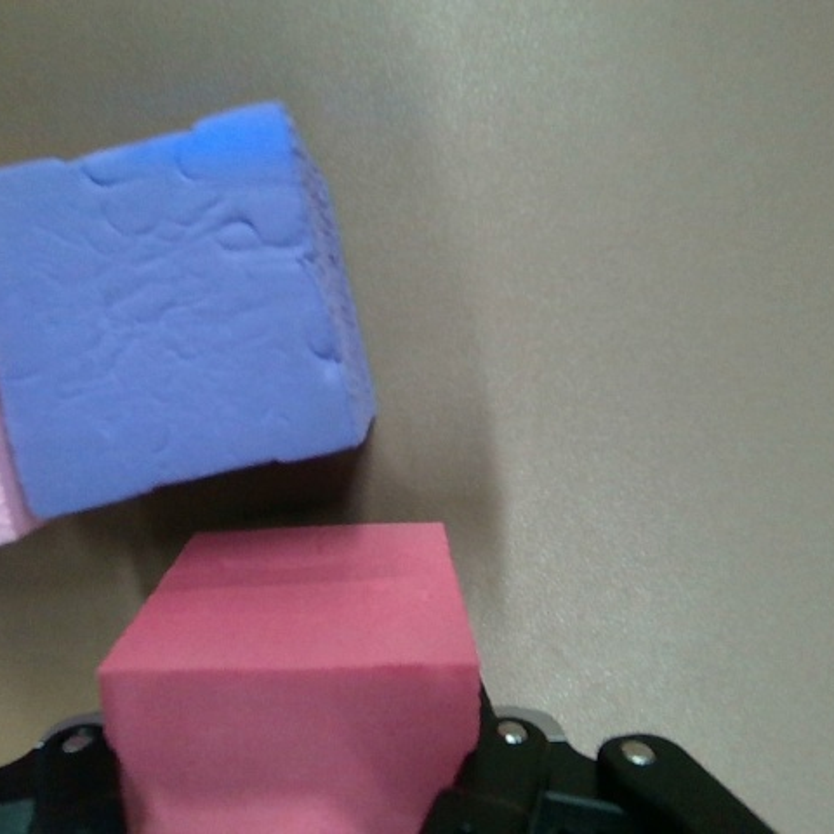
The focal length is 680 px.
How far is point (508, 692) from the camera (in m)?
0.174
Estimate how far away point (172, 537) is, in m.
0.175
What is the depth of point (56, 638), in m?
0.180
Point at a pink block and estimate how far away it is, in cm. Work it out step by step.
Position in the image: (292, 681)
Edges: (101, 679), (478, 679)
Span in pixels = 478 - 101 = 377 px
True span ≈ 5.7 cm
Distance = focal length * true span / span in pixels = 680 * 5.7 / 377 = 10.3 cm
